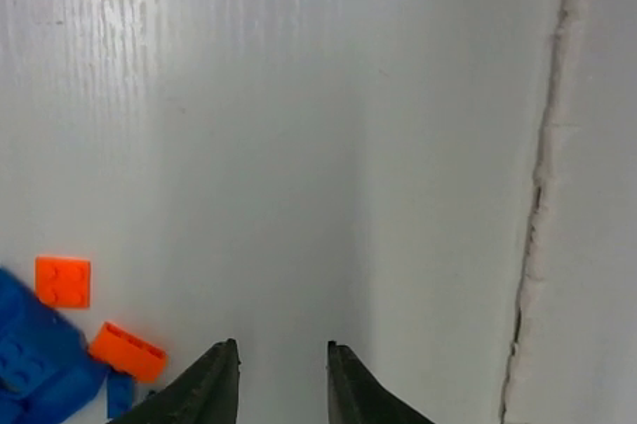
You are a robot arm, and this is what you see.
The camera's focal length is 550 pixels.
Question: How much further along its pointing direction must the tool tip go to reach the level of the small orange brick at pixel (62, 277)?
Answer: Approx. 0.033 meters

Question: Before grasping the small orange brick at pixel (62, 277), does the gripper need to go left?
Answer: Yes

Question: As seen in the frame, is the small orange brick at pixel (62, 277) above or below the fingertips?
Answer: Above

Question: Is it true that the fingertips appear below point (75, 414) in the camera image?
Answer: No

